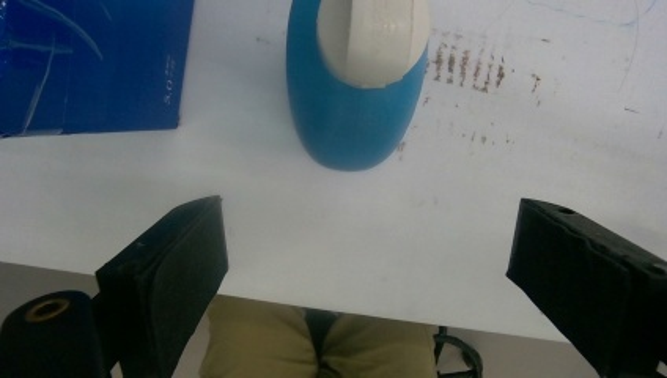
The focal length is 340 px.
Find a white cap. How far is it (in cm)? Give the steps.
Pixel: (373, 32)
Opposite edges: (320, 44), (425, 44)
Size in pixels = 425 - 320 = 105 px
Actual size ≈ 3.0 cm
Depth = focal length × actual size / size in pixels = 340 × 3.0 / 105 = 9.7 cm
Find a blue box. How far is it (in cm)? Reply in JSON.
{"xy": [93, 52], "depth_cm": 15.4}
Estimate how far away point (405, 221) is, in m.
0.312
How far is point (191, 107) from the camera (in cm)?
27.4
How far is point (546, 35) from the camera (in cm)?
28.8
